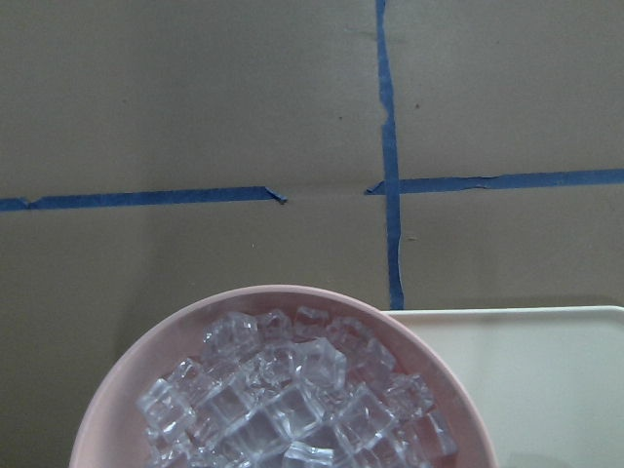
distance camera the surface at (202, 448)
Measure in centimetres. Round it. 25
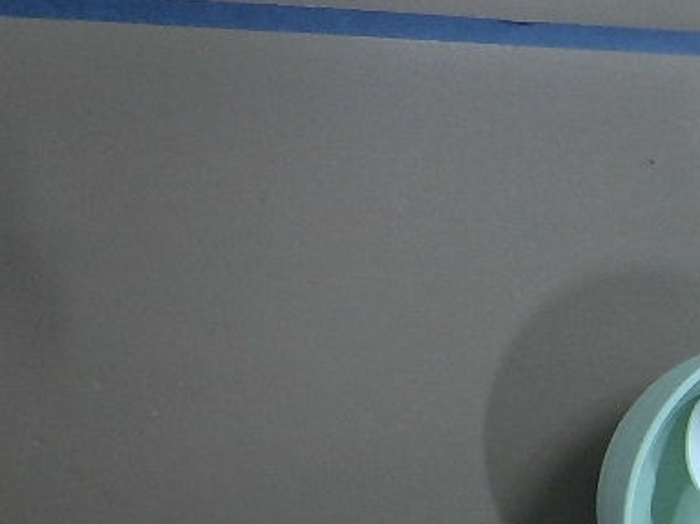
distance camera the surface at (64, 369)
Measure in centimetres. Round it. 30
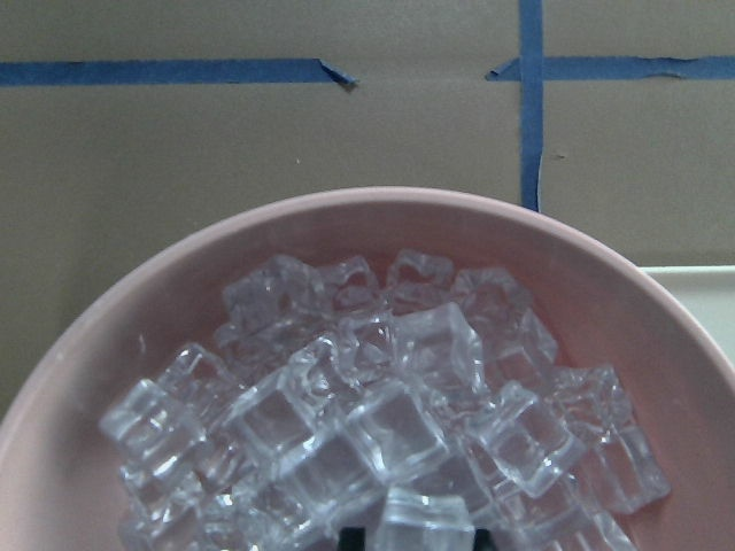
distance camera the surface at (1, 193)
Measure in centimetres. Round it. 22
